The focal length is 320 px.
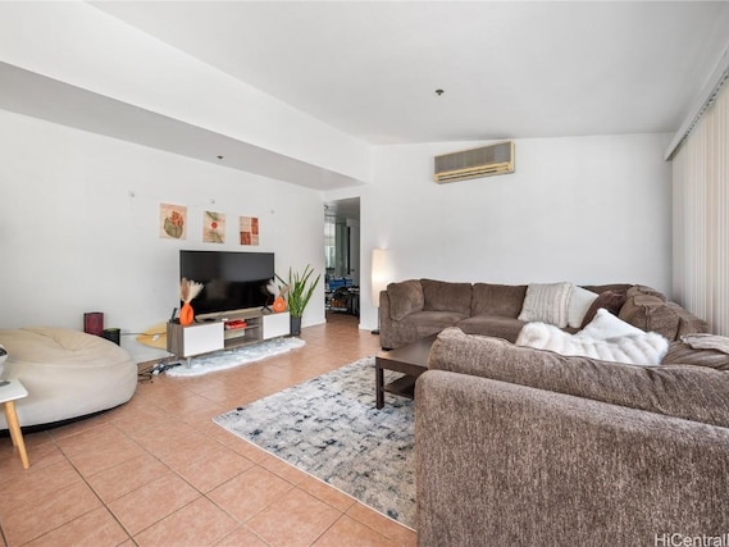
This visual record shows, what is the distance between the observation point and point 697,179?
2.81 metres

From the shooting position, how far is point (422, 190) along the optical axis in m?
5.00

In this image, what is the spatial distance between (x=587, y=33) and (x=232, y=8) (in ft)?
7.85

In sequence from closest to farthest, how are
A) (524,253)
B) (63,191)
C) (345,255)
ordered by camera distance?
(63,191) → (524,253) → (345,255)

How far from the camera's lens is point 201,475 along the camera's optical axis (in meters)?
1.70

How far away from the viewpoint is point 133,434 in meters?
2.08

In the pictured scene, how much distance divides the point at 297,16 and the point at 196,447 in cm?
297

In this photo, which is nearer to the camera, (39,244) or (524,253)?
(39,244)

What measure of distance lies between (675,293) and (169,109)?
525 cm

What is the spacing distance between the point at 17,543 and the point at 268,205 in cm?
429

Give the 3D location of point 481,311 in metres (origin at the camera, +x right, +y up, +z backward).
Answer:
(1.45, -0.49, -4.16)

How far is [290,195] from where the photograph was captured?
535 centimetres

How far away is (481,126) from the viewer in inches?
156

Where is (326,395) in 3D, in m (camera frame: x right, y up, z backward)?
(-0.34, -1.03, -2.74)

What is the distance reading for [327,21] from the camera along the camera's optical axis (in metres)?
2.31

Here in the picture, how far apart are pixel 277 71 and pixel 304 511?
3.39m

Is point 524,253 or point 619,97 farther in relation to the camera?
point 524,253

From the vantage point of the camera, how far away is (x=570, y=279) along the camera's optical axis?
4.08m

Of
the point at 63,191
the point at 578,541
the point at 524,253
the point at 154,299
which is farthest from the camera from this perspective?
the point at 524,253

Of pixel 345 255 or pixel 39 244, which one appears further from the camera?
pixel 345 255

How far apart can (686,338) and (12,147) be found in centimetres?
466

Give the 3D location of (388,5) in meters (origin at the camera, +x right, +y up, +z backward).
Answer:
(0.15, 1.76, -2.14)

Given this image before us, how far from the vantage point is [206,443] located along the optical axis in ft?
6.56
